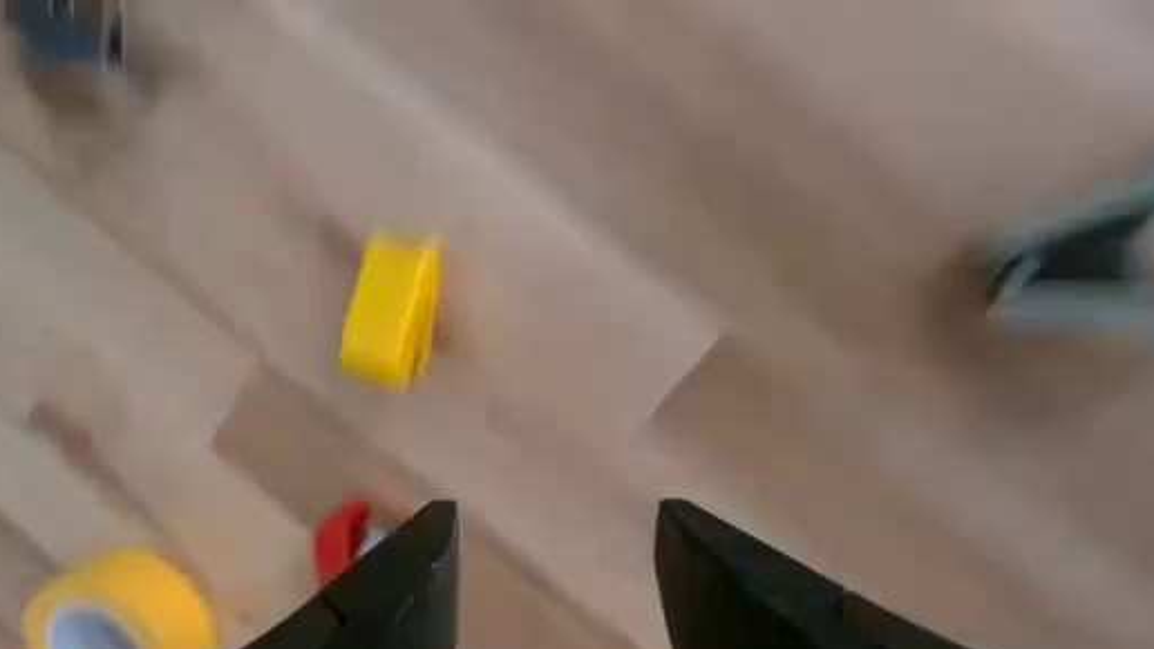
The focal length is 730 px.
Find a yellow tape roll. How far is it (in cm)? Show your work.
Location: (119, 627)
Edges: (23, 622), (210, 614)
Span in the image = sqrt((210 - 23)**2 + (622 - 614)**2) = 187 px
Real span ~ 6.6 cm
Distance = focal length * real span / span in the image = 730 * 6.6 / 187 = 25.8 cm
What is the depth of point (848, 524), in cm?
19.3
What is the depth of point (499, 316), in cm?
20.3
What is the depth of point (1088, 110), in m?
0.154
